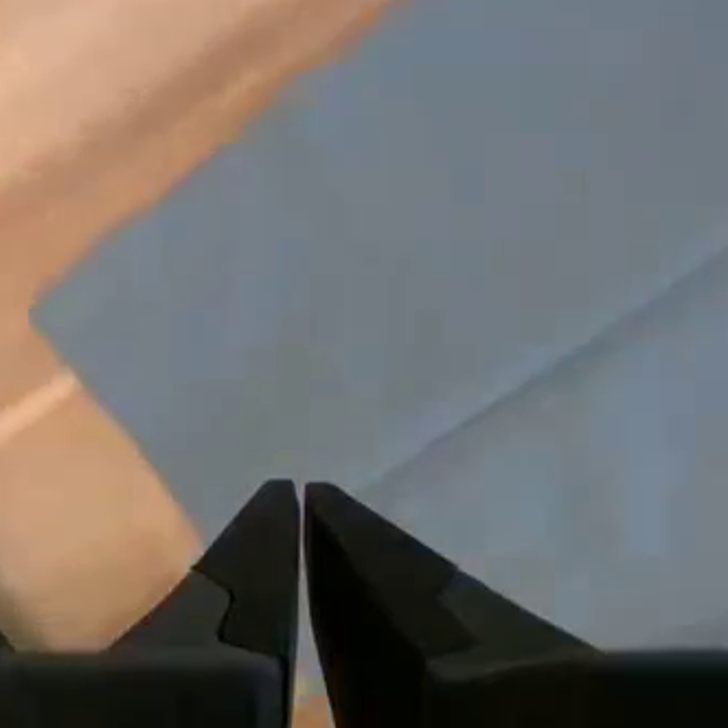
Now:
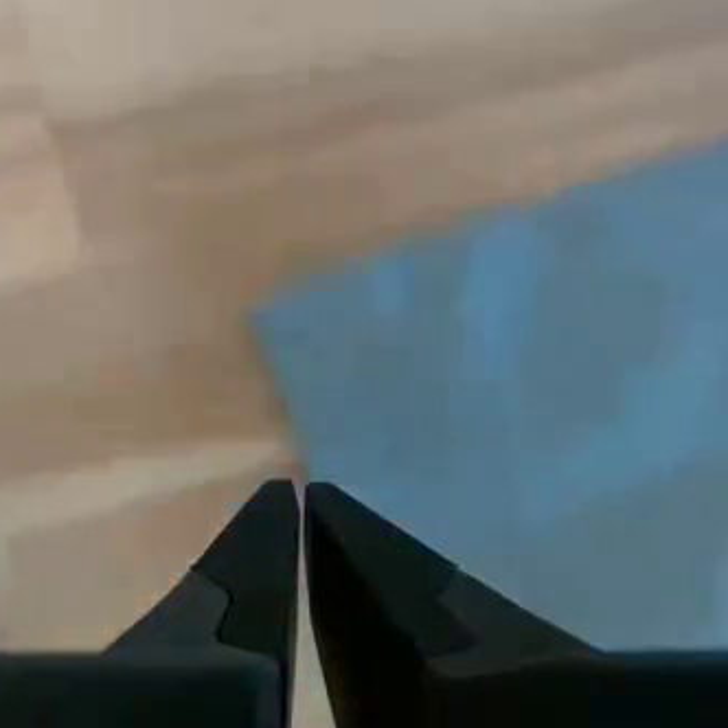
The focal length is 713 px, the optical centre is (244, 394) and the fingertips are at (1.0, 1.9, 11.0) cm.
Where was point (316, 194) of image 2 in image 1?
[50, 234]
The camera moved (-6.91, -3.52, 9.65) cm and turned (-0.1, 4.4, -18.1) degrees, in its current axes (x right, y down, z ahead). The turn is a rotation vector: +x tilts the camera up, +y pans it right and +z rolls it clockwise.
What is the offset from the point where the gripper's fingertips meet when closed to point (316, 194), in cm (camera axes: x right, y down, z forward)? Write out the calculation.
Match in image 1: (50, 234)
Lens distortion: small
Corrected for the turn = (50, 234) rotated by (0.1, -4.4, 18.1) degrees = (52, 167)
Disparity in x = 52 - 316 = -264 px
Pixels from centre = 52 - 244 = -192 px
Depth = (focal length × move right - pixels from centre × move ahead) / disparity = (713 × (-6.91) - (-192) × 9.65) / (-264) = (-4926.83 - (-1852.8)) / (-264) = -3074.03 / (-264) = 11.6 cm
Right of the camera = (x - centre x) × depth / focal length = (316 - 244) × 11.6 / 713 = 1.2 cm
Down from the camera = (y - centre y) × depth / focal length = (194 - 394) × 11.6 / 713 = -3.3 cm
Offset = (right, down, depth) - fingertips = (1.2, -3.3, 11.6) - (1.0, 1.9, 11.0) = (0.2, -5.2, 0.6) cm
Between the fingers? no
